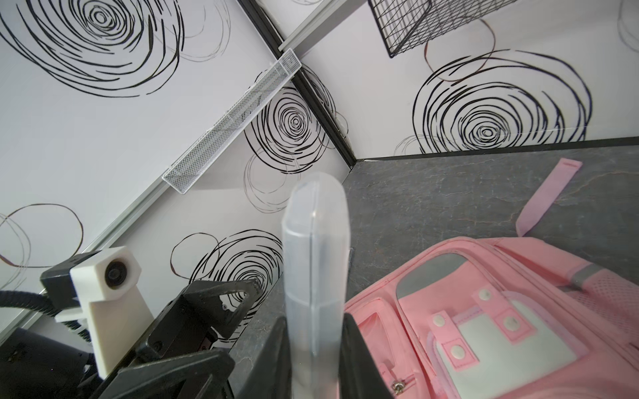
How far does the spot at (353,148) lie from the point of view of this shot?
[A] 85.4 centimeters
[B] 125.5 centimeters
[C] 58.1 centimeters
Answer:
[A]
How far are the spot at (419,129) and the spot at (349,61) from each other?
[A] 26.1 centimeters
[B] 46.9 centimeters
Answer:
[A]
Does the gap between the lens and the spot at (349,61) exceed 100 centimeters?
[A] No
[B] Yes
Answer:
[A]
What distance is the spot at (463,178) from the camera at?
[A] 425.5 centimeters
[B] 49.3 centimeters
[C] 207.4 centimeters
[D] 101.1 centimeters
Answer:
[B]
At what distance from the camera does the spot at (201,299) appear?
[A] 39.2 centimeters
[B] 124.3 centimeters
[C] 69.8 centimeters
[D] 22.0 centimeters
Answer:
[D]
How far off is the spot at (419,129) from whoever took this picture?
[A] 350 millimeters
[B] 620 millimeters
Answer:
[B]
